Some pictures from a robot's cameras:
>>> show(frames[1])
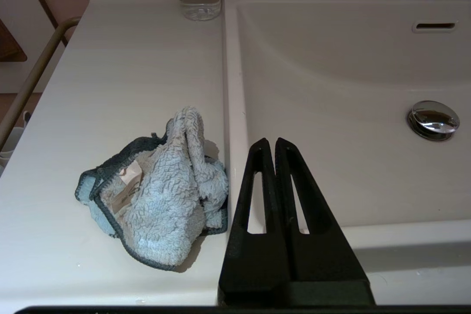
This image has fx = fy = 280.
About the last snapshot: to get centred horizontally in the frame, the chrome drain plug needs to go left.
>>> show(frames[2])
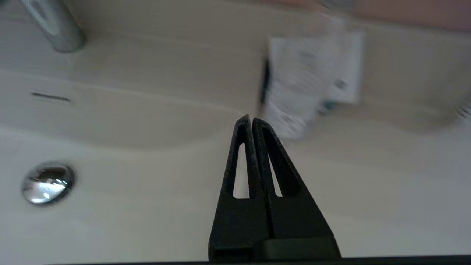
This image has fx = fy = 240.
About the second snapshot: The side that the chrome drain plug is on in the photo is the left.
